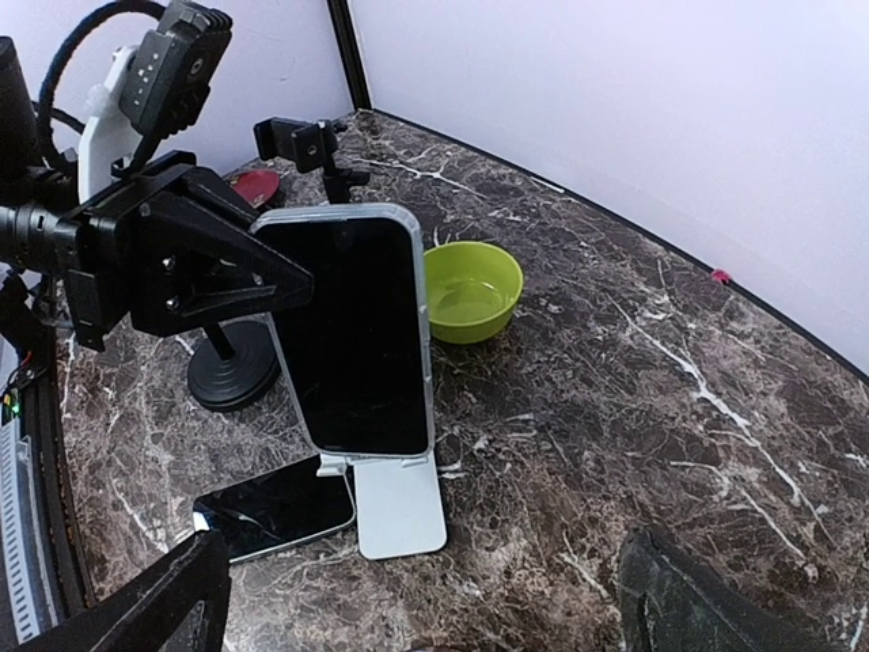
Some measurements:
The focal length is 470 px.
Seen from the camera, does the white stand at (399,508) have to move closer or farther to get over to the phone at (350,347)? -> closer
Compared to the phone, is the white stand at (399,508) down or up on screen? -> down
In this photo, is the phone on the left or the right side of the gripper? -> left
